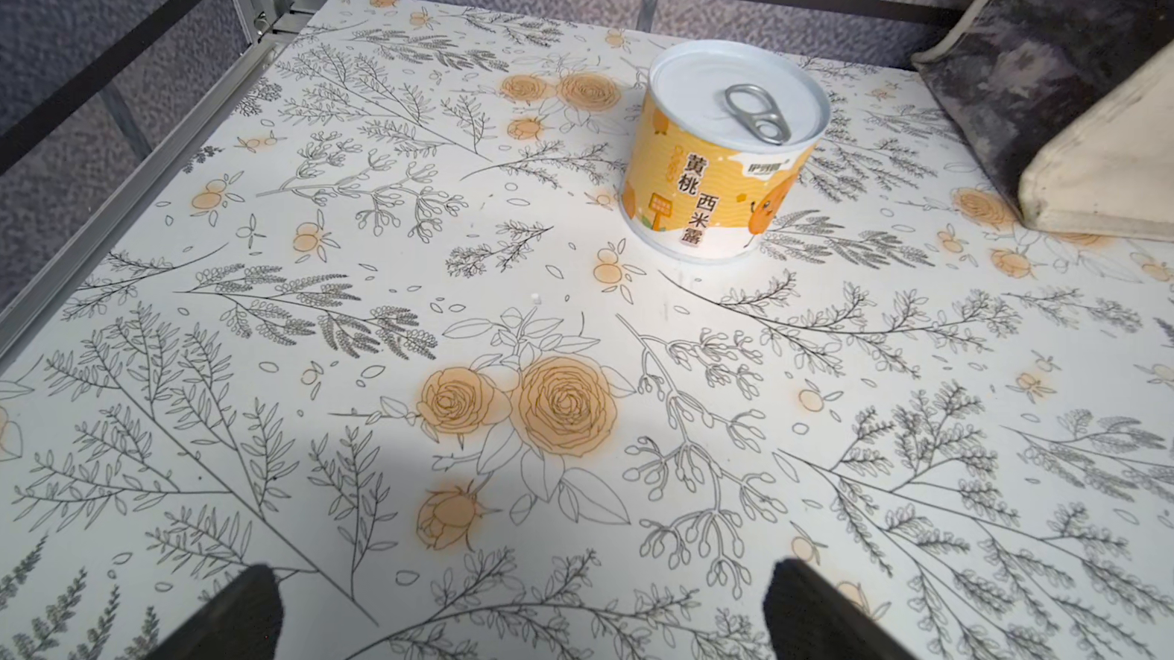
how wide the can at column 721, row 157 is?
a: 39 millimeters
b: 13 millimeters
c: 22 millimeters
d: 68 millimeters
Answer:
d
